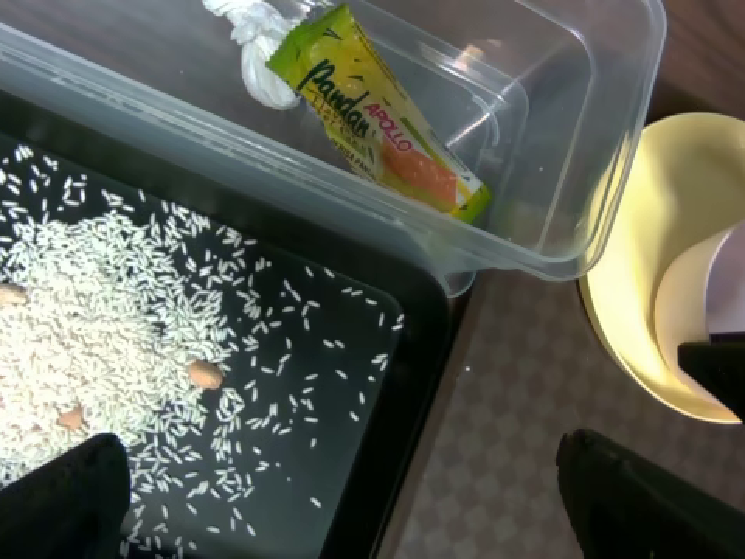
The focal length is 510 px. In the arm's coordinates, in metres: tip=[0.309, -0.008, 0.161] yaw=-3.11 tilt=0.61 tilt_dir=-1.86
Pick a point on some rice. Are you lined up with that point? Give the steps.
Rice: pixel (159, 361)
Where the gripper would land if lowered straight down: (264, 383)
Gap right in the image ≈ -0.053 m
Gap up in the image ≈ 0.012 m
Image right, in the arm's axes = (cos(yaw), sin(yaw)) = (cos(-3.11), sin(-3.11)) = (-1.000, -0.032)
Image up, in the arm's axes = (-sin(yaw), cos(yaw)) = (0.032, -1.000)
Move = gap right · image right + gap up · image up = -0.053 · (-1.000, -0.032) + 0.012 · (0.032, -1.000) = (0.053, -0.010) m
Goal = tip + move = (0.309, -0.008) + (0.053, -0.010) = (0.362, -0.018) m
Distance to move = √(0.053² + (-0.010)²) = 0.054 m
Lined up (within 0.02 m)? 0.054 ≥ 0.02, so no
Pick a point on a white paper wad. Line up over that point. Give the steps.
White paper wad: pixel (253, 38)
Where the gripper would land if lowered straight down: (264, 383)
Gap right in the image ≈ -0.014 m
Gap up in the image ≈ 0.173 m
Image right, in the arm's axes = (cos(yaw), sin(yaw)) = (cos(-3.11), sin(-3.11)) = (-1.000, -0.032)
Image up, in the arm's axes = (-sin(yaw), cos(yaw)) = (0.032, -1.000)
Move = gap right · image right + gap up · image up = -0.014 · (-1.000, -0.032) + 0.173 · (0.032, -1.000) = (0.020, -0.173) m
Goal = tip + move = (0.309, -0.008) + (0.020, -0.173) = (0.329, -0.181) m
Distance to move = √(0.020² + (-0.173)²) = 0.174 m
Lined up already (within 0.02 m)? 0.174 ≥ 0.02, so no
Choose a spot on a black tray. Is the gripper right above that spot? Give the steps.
Black tray: pixel (353, 420)
Where the gripper would land if lowered straight down: (264, 383)
Gap right in the image ≈ 0.046 m
Gap up in the image ≈ -0.018 m
Image right, in the arm's axes = (cos(yaw), sin(yaw)) = (cos(-3.11), sin(-3.11)) = (-1.000, -0.032)
Image up, in the arm's axes = (-sin(yaw), cos(yaw)) = (0.032, -1.000)
Move = gap right · image right + gap up · image up = 0.046 · (-1.000, -0.032) + (-0.018) · (0.032, -1.000) = (-0.047, 0.017) m
Goal = tip + move = (0.309, -0.008) + (-0.047, 0.017) = (0.262, 0.009) m
Distance to move = √((-0.047)² + 0.017²) = 0.050 m
Lined up (within 0.02 m)? 0.050 ≥ 0.02, so no
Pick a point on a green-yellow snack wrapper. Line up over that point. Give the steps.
Green-yellow snack wrapper: pixel (374, 126)
Where the gripper would land if lowered straight down: (264, 383)
Gap right in the image ≈ 0.048 m
Gap up in the image ≈ 0.131 m
Image right, in the arm's axes = (cos(yaw), sin(yaw)) = (cos(-3.11), sin(-3.11)) = (-1.000, -0.032)
Image up, in the arm's axes = (-sin(yaw), cos(yaw)) = (0.032, -1.000)
Move = gap right · image right + gap up · image up = 0.048 · (-1.000, -0.032) + 0.131 · (0.032, -1.000) = (-0.044, -0.133) m
Goal = tip + move = (0.309, -0.008) + (-0.044, -0.133) = (0.265, -0.141) m
Distance to move = √((-0.044)² + (-0.133)²) = 0.140 m
Lined up already (within 0.02 m)? 0.140 ≥ 0.02, so no
